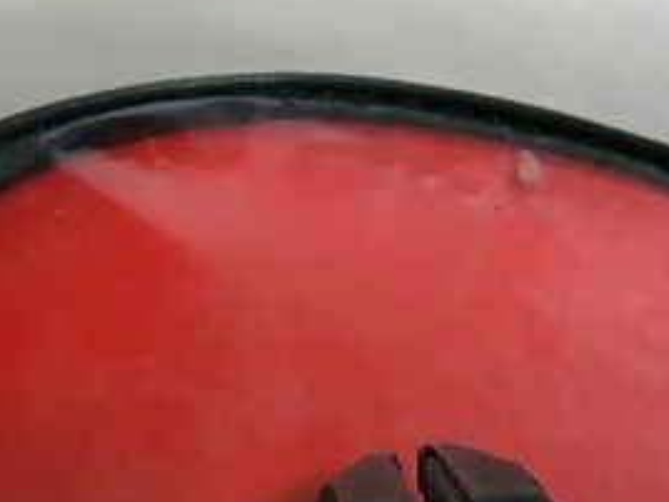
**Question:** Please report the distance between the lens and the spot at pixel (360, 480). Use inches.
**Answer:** 3.3 in

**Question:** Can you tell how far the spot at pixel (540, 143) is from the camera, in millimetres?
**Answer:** 164 mm

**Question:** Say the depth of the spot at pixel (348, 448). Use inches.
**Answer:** 4.5 in

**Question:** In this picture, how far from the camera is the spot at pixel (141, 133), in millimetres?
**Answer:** 150 mm

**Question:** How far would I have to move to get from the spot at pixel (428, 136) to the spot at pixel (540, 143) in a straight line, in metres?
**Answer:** 0.019 m

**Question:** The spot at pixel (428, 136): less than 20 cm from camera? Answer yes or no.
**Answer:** yes

